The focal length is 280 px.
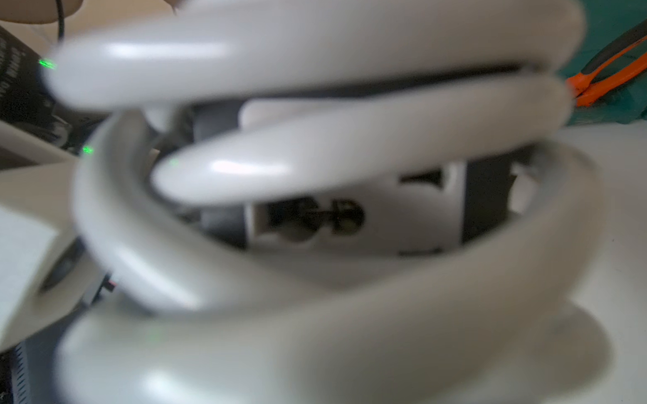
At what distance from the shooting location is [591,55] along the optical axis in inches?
12.07

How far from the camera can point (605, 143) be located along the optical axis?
32.4 cm

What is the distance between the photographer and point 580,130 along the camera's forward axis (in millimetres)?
338

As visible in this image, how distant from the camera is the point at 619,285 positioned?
285 mm

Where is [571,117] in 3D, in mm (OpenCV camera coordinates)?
(332, -105, 341)

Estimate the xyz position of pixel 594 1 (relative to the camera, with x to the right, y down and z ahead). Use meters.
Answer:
(0.346, -0.240, 0.321)

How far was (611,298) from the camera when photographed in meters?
0.284

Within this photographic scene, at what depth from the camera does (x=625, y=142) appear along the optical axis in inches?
12.42

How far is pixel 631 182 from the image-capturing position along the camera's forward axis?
11.95 inches

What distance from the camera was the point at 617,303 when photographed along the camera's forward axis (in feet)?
0.923

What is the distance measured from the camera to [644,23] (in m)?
0.286
